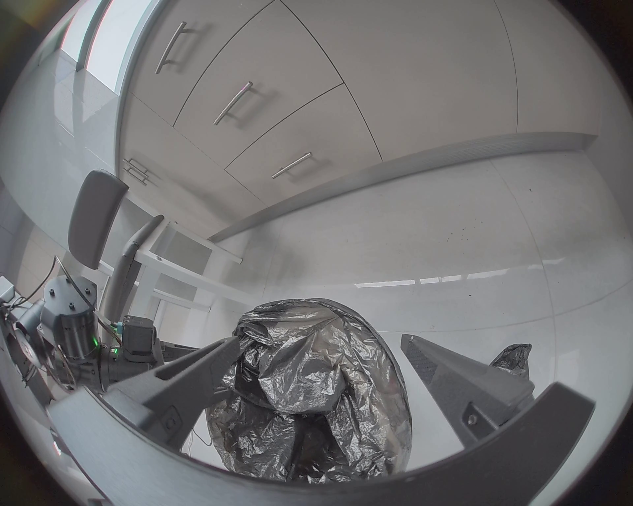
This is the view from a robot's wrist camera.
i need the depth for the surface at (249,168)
Approx. 0.500 m
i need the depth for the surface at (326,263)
Approx. 0.506 m
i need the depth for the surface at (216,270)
Approx. 0.956 m
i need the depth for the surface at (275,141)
Approx. 0.405 m
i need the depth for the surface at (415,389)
Approx. 0.243 m
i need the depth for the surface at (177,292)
Approx. 0.921 m
